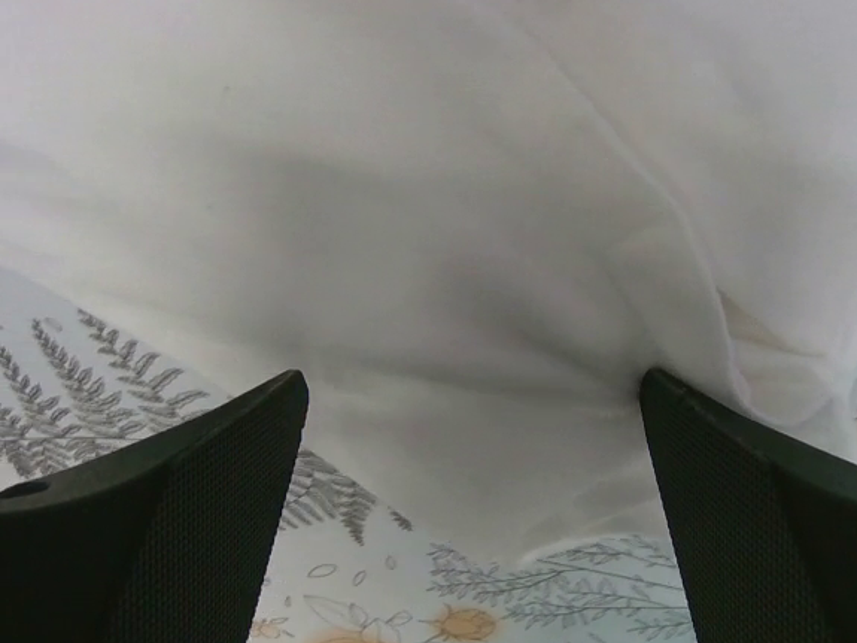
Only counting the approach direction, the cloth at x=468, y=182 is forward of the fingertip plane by 2.6 cm.
